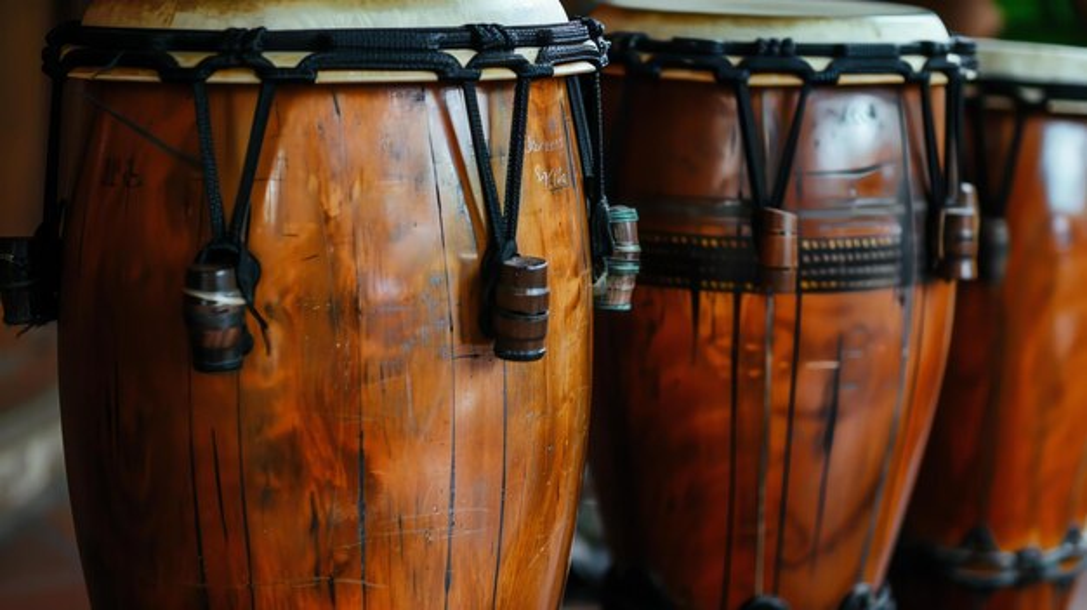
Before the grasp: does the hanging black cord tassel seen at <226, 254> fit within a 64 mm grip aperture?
yep

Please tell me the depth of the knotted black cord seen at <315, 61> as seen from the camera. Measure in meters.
1.170

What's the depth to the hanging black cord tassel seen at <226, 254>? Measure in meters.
1.184

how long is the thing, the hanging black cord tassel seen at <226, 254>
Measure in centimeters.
15.7

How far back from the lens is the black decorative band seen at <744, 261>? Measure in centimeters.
152.4

